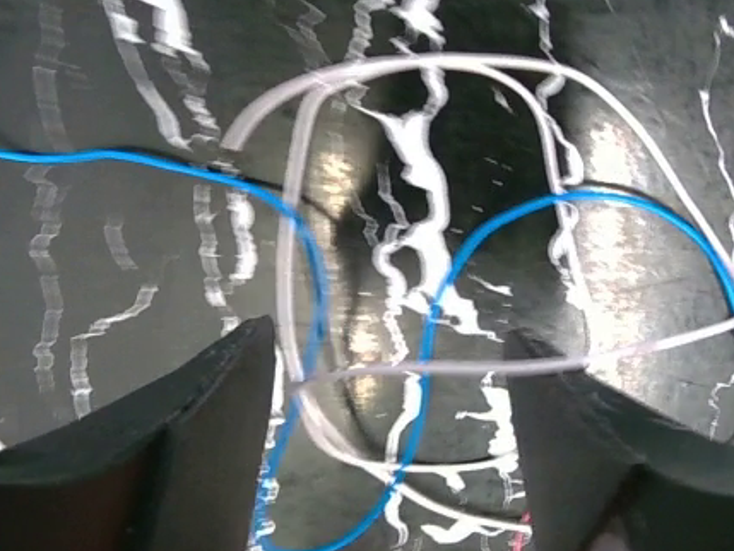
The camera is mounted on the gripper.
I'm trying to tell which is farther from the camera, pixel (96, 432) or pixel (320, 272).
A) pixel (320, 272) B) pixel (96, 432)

A

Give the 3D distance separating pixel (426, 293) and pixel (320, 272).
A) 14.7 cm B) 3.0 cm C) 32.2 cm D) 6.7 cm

B

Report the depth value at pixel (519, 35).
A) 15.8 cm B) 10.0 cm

A

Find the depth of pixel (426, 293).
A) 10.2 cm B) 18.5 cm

B

